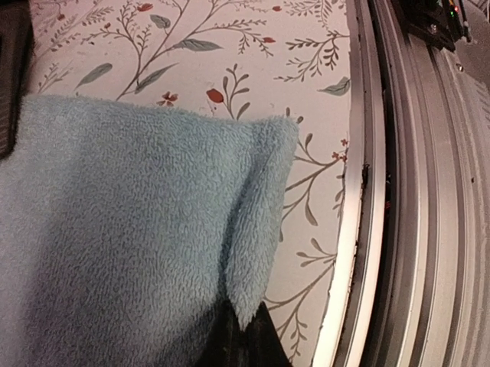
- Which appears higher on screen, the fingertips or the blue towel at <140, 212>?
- The blue towel at <140, 212> is higher in the image.
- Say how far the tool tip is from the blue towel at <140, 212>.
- Distance is 2.3 inches.
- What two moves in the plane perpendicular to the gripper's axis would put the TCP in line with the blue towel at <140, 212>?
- It's 1.7 inches to the left and 1.2 inches up in the gripper's frame.
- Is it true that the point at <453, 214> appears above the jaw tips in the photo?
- Yes.
